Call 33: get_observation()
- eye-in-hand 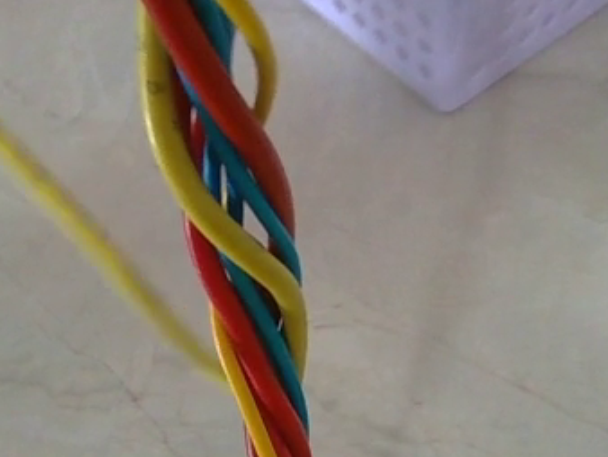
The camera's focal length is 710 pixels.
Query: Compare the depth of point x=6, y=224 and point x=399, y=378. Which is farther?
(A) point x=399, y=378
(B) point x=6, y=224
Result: B
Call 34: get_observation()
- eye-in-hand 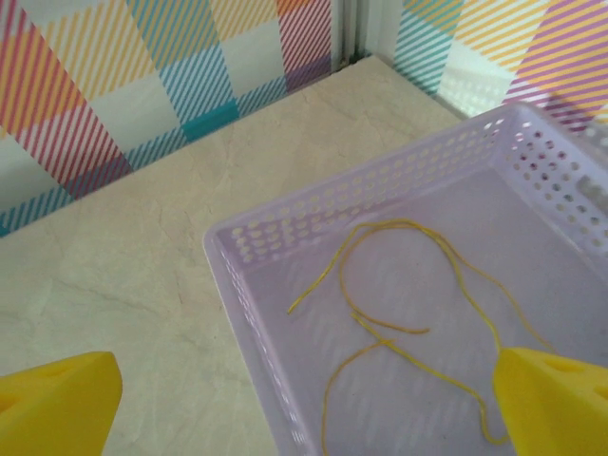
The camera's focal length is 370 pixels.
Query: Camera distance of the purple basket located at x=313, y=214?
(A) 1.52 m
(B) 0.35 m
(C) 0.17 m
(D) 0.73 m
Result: B
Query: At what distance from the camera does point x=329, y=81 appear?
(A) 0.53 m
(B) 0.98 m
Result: A
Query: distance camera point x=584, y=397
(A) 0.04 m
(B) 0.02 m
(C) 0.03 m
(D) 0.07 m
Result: D
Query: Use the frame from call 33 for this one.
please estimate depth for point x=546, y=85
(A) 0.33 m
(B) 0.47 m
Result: A
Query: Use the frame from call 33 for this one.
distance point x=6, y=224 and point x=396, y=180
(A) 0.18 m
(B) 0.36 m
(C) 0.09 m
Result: A
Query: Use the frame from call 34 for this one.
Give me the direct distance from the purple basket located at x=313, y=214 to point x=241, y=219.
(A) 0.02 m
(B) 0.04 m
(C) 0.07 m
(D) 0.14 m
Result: C
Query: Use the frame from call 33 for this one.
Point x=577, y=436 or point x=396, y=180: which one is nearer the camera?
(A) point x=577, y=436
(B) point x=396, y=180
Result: A
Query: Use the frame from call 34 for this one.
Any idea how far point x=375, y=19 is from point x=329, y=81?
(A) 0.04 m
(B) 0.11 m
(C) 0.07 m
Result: B
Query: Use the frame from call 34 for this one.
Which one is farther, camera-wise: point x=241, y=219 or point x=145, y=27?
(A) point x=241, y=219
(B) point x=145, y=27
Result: B
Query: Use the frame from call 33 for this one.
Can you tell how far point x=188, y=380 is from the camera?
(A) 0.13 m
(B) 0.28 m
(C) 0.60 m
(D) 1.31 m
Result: B
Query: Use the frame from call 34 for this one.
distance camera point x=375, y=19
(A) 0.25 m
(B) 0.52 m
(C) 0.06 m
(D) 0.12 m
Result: B
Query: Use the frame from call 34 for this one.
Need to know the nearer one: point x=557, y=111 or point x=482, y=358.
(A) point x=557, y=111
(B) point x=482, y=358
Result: B
